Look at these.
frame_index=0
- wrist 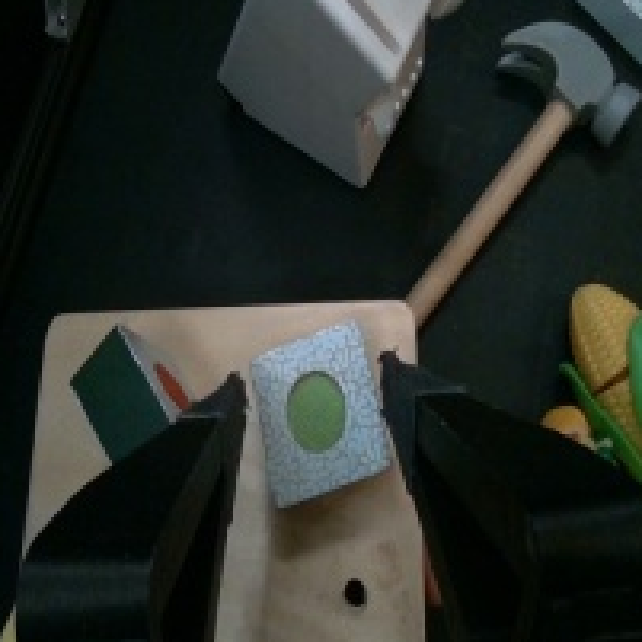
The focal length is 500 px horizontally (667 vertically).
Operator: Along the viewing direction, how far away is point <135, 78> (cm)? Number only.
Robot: 33.5
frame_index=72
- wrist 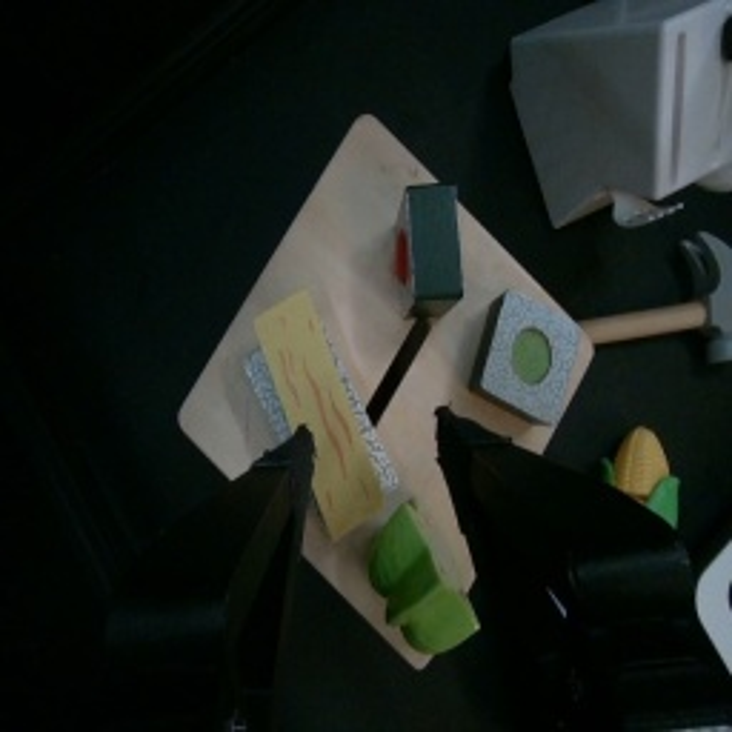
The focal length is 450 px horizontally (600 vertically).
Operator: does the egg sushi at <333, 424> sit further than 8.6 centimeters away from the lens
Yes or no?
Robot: yes
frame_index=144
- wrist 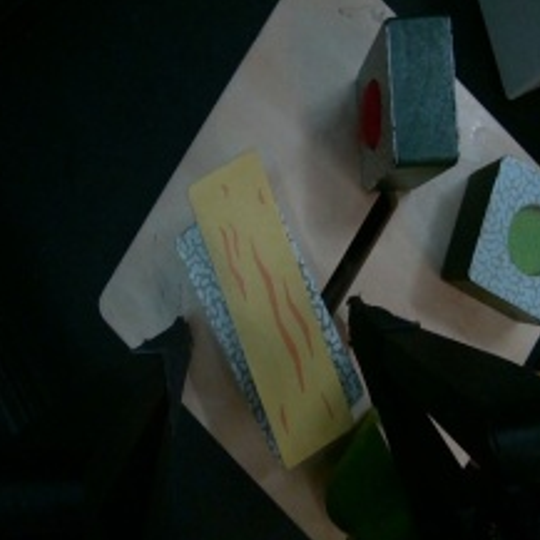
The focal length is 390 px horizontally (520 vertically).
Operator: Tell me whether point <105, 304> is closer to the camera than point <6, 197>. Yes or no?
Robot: yes
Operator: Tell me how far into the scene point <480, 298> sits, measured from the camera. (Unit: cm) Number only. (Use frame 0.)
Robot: 28.5
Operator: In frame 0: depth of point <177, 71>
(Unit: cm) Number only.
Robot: 33.0
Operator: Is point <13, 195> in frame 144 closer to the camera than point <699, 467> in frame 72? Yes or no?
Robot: yes
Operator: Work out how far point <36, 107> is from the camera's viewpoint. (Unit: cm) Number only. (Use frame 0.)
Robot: 34.2
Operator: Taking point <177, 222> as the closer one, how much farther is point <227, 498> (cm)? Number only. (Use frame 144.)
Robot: 9.4
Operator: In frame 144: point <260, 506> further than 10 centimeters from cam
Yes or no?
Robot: yes
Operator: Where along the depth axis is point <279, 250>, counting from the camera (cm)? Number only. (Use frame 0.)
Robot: 30.2
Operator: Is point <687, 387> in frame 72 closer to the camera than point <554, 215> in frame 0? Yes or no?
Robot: no
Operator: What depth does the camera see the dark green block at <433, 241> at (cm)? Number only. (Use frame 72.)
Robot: 18.2
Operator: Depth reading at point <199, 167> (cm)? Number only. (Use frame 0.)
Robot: 31.7
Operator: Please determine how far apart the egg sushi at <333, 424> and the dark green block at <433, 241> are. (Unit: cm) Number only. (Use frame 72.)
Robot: 6.9
